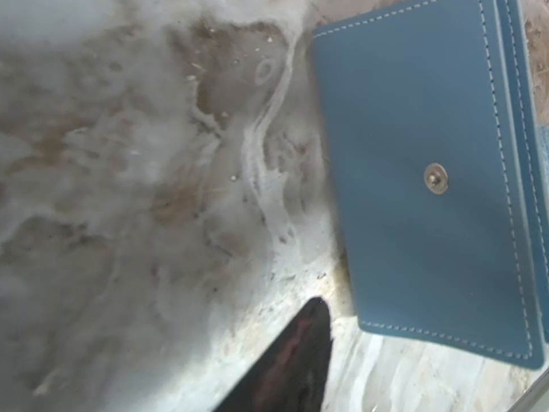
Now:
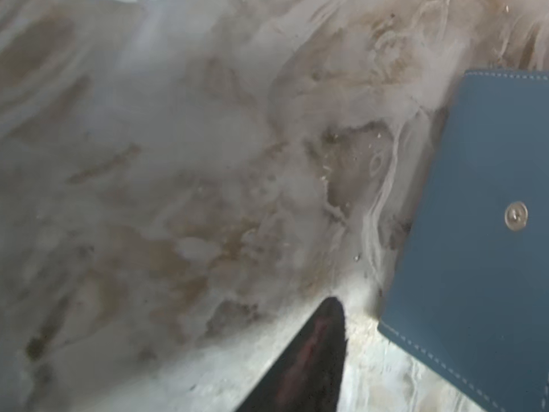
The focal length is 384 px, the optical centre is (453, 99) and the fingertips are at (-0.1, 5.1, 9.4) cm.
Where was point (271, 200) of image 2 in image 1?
[115, 95]
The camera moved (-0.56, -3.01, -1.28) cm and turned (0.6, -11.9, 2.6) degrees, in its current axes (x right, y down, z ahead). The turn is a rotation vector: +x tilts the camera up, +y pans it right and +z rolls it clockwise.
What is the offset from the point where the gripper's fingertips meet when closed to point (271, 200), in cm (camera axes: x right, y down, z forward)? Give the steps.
In image 1: (115, 95)
Lens distortion: small
With the camera's turn undone = (115, 95) rotated by (-0.6, 11.9, -2.6) degrees = (236, 111)
Shift in y = 111 − 200 = -89 px
Pixels from centre = 111 − 99 = 12 px
Depth = (focal length × move down − pixels from centre × move ahead) / shift = (384 × (-3.01) − 12 × (-1.28)) / (-89) = (-1155.84 − (-15.36)) / (-89) = -1140.48 / (-89) = 12.8 cm
Right of the camera ≈ -6.0 cm
Down from the camera ≈ 3.1 cm
From the fingertips = (right, down, depth) − fingertips = (-6.0, 3.1, 12.8) − (-0.1, 5.1, 9.4) = (-5.9, -2.0, 3.4) cm
Would closing now pinch that exact spot? no
